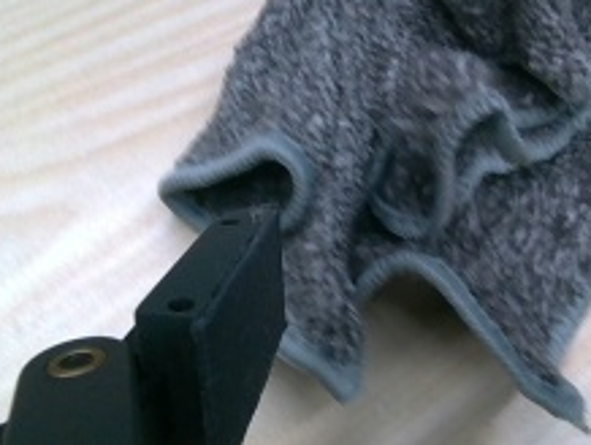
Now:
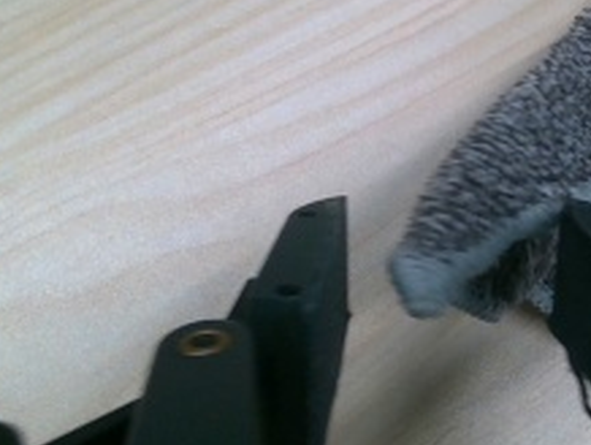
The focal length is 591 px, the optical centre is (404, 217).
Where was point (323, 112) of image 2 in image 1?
[152, 102]
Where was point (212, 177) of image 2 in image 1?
[40, 156]
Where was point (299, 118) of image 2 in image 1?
[129, 106]
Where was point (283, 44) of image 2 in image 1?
[123, 46]
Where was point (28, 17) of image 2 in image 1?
out of view
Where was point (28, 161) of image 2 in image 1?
out of view
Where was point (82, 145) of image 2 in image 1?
out of view
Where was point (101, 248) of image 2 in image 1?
out of view
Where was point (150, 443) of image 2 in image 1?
on the gripper
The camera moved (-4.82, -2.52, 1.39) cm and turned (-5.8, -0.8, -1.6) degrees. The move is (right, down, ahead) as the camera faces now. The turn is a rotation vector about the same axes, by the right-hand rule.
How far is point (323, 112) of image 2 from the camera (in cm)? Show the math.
Match in image 1: (152, 102)
Lens distortion: small
Without the rotation = (152, 102) rotated by (5.8, 0.8, 1.6) degrees = (160, 32)
Shift in x = 160 - 323 = -163 px
Pixels from centre = 160 - 404 = -244 px
Depth = (focal length * move right - pixels from centre * move ahead) / shift = (591 * (-4.82) - (-244) * 1.39) / (-163) = (-2848.62 - (-339.16)) / (-163) = -2509.46 / (-163) = 15.4 cm
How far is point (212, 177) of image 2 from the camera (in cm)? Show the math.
Match in image 1: (40, 156)
Lens distortion: small
Without the rotation = (40, 156) rotated by (5.8, 0.8, 1.6) degrees = (48, 85)
Shift in x = 48 - 212 = -164 px
Pixels from centre = 48 - 404 = -356 px
Depth = (focal length * move right - pixels from centre * move ahead) / shift = (591 * (-4.82) - (-356) * 1.39) / (-164) = (-2848.62 - (-494.84)) / (-164) = -2353.78 / (-164) = 14.4 cm
